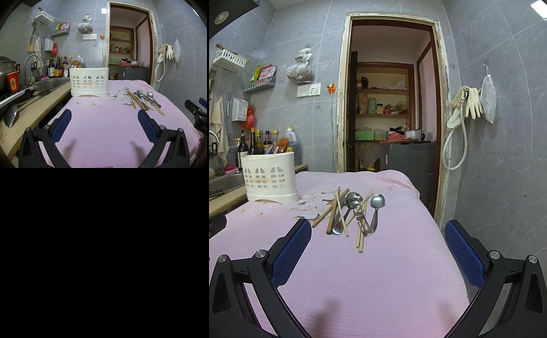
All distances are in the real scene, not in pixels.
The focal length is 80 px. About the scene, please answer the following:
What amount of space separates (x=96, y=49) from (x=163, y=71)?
0.950 meters

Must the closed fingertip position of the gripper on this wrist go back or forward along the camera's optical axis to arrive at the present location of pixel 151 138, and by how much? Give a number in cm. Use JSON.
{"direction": "back", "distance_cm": 7.0}

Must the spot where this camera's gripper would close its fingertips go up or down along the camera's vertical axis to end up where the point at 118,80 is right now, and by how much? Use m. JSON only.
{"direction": "up", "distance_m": 0.085}

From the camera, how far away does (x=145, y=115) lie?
86mm

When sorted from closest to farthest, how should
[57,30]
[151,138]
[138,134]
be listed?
1. [151,138]
2. [138,134]
3. [57,30]

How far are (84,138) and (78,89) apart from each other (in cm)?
24.3

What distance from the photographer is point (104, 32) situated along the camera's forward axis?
82.0 centimetres

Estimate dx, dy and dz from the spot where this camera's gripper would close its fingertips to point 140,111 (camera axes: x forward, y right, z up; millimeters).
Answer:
(-30, 52, 0)

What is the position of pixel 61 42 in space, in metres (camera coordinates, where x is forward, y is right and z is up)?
(0.841, -0.569, 0.601)

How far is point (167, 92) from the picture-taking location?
80.1 cm

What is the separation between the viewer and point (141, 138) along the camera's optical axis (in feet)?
0.429

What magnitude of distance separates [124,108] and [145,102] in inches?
4.53

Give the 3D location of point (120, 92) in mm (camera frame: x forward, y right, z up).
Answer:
(405, 88, -28)

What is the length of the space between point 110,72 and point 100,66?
1.349 meters

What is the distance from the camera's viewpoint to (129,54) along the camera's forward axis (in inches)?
82.01

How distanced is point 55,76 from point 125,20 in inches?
92.23

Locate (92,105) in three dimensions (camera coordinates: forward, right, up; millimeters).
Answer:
(283, -43, -65)

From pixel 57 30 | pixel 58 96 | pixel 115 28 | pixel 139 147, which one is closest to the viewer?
pixel 139 147

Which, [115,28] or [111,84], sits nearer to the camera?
[111,84]

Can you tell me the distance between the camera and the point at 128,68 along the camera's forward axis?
4.260ft

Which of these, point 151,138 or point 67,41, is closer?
point 151,138

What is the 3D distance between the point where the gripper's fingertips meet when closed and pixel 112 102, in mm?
173

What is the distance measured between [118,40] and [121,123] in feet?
7.615

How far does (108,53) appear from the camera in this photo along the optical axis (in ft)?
3.019

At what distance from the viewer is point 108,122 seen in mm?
188

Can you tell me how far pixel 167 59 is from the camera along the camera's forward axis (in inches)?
29.79

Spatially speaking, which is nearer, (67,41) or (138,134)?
(138,134)
